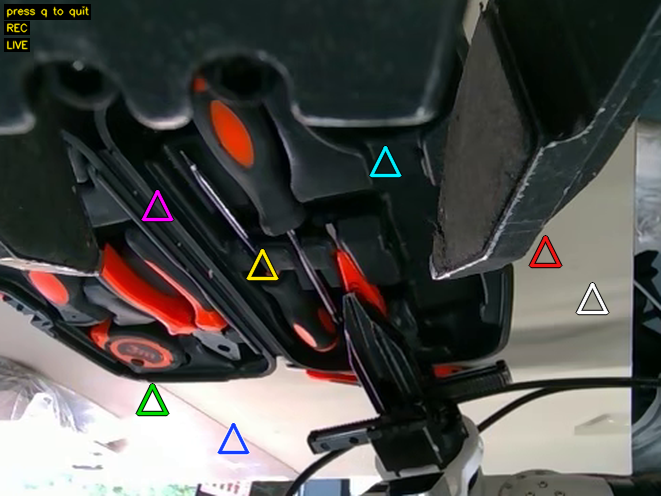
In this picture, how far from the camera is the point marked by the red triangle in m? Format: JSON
{"answer_m": 0.285}
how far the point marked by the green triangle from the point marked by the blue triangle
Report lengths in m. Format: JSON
{"answer_m": 0.125}
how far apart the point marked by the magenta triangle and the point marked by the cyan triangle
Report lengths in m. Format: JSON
{"answer_m": 0.096}
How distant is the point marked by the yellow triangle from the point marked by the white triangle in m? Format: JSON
{"answer_m": 0.189}
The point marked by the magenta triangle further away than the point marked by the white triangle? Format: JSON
{"answer": false}
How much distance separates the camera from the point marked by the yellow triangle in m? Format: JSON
{"answer_m": 0.281}
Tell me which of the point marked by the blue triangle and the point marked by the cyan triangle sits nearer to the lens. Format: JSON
{"answer": "point marked by the cyan triangle"}
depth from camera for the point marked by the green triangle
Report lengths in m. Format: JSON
{"answer_m": 0.528}
